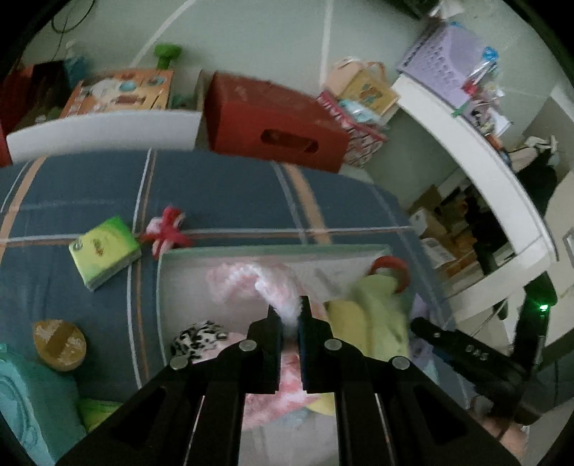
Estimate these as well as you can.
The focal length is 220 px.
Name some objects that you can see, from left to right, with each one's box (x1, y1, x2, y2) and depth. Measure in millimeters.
- red toy figure: [140, 206, 192, 260]; 178 mm
- red cardboard box: [204, 72, 350, 172]; 358 mm
- yellow cardboard box: [340, 66, 399, 115]; 506 mm

